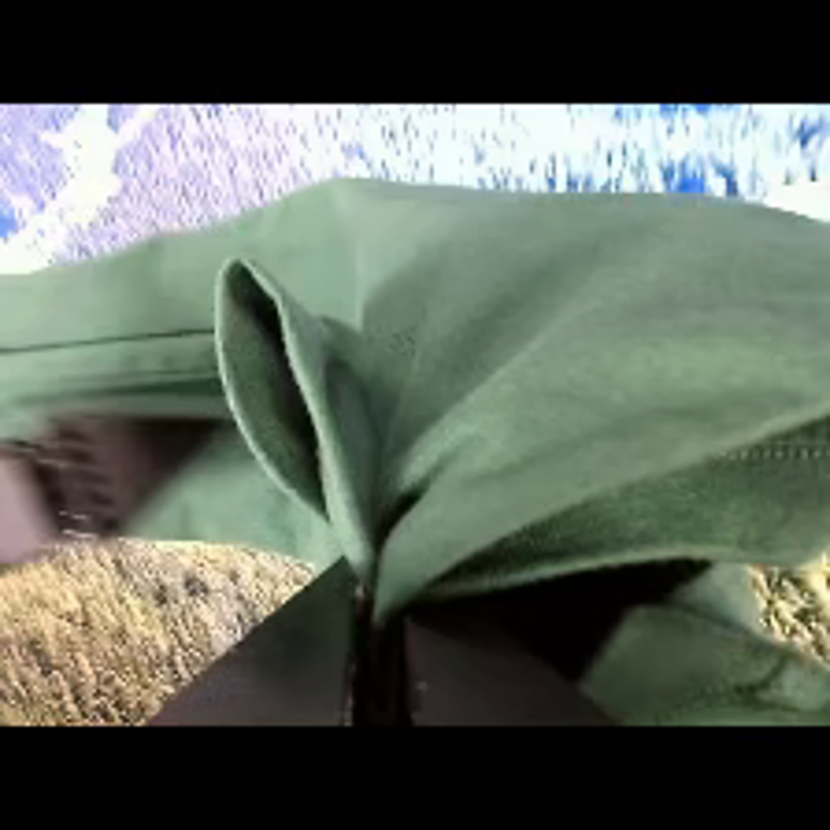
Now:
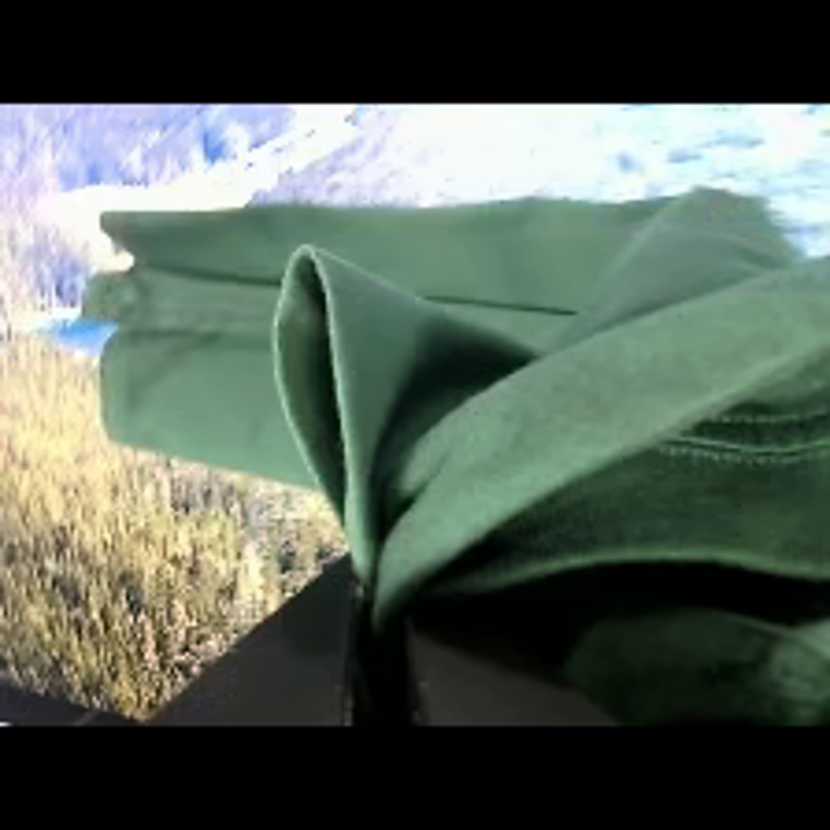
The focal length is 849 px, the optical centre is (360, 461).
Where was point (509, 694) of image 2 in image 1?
on the gripper
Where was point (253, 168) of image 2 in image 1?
[38, 245]
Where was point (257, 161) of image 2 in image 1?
[39, 238]
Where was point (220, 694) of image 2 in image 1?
on the gripper
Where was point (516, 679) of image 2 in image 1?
on the gripper
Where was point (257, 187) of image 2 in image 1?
[44, 261]
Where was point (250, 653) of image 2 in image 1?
on the gripper
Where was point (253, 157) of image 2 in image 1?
[35, 235]
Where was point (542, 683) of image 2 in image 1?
on the gripper
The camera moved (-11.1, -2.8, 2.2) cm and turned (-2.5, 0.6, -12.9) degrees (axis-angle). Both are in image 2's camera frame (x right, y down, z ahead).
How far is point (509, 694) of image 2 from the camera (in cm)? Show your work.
Match in image 1: it moves with the camera, so can't triangulate
Estimated depth ≈ 13.0 cm
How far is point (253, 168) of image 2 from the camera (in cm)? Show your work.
Match in image 1: (38, 245)
Lens distortion: small
Corrected for the turn = (38, 245) rotated by (2.5, -0.6, 12.9) degrees = (85, 135)
Disparity in x = 85 - 253 = -168 px
Pixels from centre = 85 - 360 = -275 px
Depth = (focal length × move right - pixels from centre × move ahead) / disparity = (849 × (-11.1) - (-275) × 2.2) / (-168) = (-9423.9 - (-605)) / (-168) = -8818.9 / (-168) = 52.5 cm
